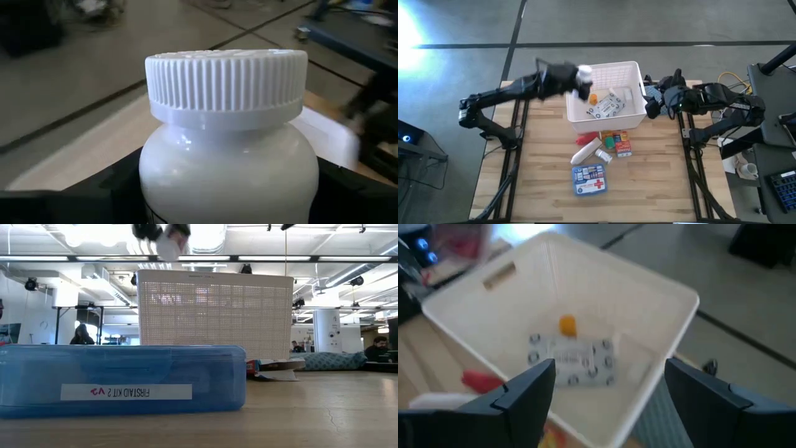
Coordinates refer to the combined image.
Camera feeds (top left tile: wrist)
(1) Guess how far the white pill bottle at x=228, y=149 is from the lens.
(A) 2.4 in
(B) 1.2 in
(C) 4.5 in
(D) 0.6 in
Solution: (A)
